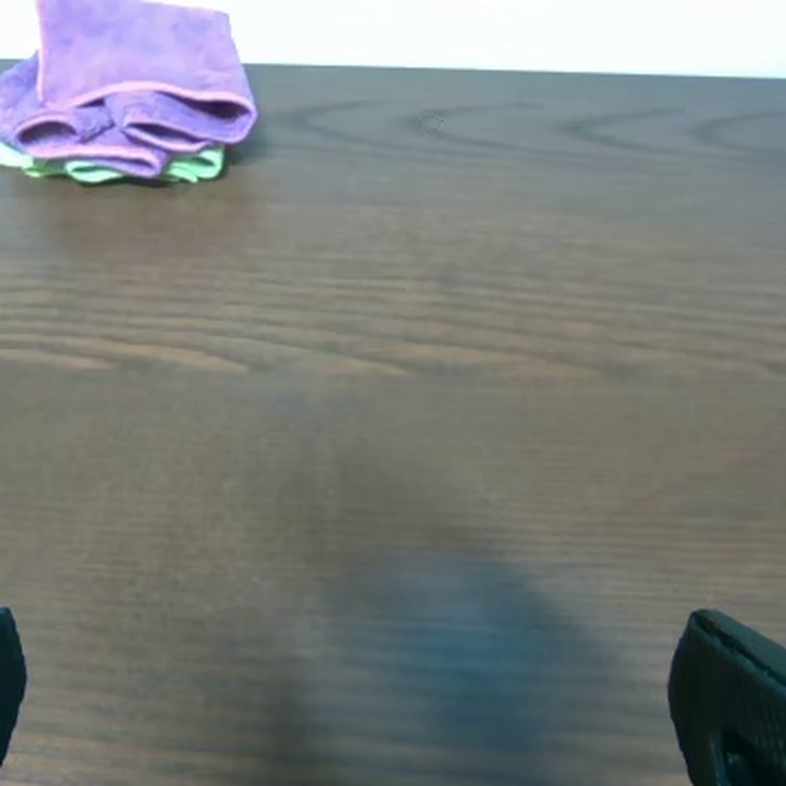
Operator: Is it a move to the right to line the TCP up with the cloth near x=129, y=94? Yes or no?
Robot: no
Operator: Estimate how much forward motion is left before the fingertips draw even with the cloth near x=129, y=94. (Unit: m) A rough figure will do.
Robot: 0.36 m
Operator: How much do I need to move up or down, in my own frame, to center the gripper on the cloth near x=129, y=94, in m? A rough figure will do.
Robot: up 0.05 m
